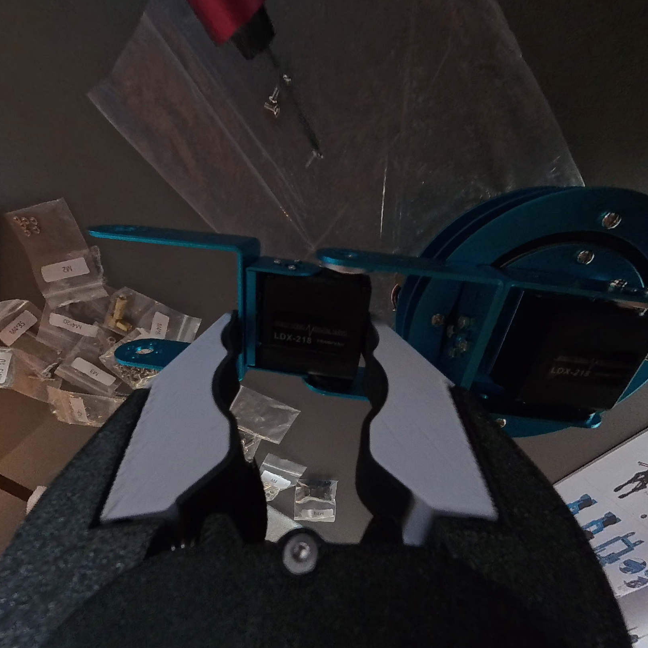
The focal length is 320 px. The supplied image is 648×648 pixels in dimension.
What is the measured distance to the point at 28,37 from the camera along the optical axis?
6.34 inches

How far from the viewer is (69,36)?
162mm

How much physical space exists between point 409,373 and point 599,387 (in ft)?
0.286

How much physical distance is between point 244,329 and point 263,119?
0.123 metres

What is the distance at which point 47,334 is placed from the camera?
21.7 centimetres

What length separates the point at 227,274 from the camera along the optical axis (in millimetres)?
211

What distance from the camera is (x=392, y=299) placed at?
21.8cm

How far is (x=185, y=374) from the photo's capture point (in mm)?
92

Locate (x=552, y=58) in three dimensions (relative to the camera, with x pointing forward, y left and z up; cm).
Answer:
(17.6, -11.1, 12.9)

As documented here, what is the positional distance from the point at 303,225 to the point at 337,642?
190 millimetres

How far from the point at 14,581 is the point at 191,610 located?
3.1cm

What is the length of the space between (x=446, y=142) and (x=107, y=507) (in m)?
0.215

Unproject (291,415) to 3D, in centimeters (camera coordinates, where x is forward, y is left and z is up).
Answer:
(25.7, 2.7, -7.6)

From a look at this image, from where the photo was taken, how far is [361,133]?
0.184m

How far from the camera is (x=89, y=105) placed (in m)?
0.173

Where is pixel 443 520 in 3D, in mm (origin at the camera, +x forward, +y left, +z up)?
(60, -22, -38)

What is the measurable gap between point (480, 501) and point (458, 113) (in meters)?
0.192

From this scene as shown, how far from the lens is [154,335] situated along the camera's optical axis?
0.219 meters
